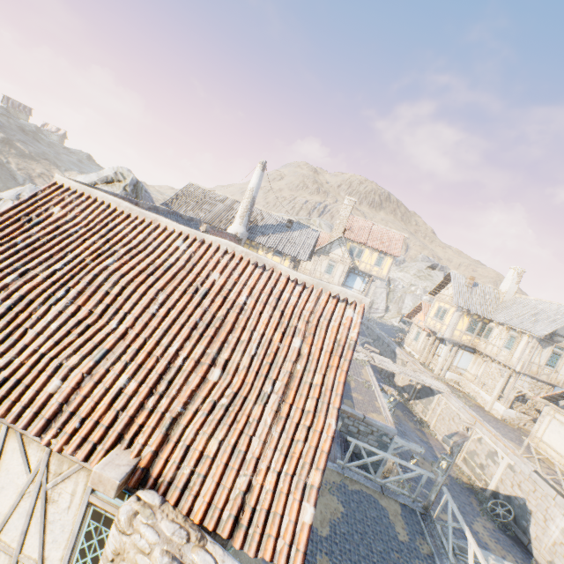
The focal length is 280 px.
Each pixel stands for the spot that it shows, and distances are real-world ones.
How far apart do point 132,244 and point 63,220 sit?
167cm

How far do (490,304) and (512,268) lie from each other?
4.19 metres

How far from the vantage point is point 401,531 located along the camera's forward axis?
26.8 ft

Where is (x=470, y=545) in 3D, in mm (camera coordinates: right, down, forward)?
(4863, 6799, 7289)

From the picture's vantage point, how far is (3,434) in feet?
12.6

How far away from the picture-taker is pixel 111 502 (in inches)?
146

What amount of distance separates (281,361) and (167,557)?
8.78ft

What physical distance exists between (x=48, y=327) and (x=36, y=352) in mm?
440

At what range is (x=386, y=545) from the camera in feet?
24.8

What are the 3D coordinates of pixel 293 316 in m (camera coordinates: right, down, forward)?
(0.21, 0.67, 5.45)

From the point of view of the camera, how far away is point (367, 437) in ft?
46.3

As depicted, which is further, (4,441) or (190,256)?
(190,256)

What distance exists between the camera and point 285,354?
193 inches

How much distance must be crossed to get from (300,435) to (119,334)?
3315mm

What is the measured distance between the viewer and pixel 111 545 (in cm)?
320

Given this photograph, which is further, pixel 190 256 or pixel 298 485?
pixel 190 256

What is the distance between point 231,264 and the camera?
19.7 feet

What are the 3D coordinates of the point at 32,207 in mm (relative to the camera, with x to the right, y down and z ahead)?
(-5381, -1604, 6074)

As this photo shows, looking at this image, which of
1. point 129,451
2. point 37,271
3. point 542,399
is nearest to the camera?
point 129,451

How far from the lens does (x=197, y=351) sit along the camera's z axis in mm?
4719

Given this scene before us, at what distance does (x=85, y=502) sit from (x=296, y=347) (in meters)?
3.59

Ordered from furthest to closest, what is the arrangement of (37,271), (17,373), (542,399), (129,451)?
(542,399)
(37,271)
(17,373)
(129,451)

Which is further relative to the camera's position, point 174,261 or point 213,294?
point 174,261
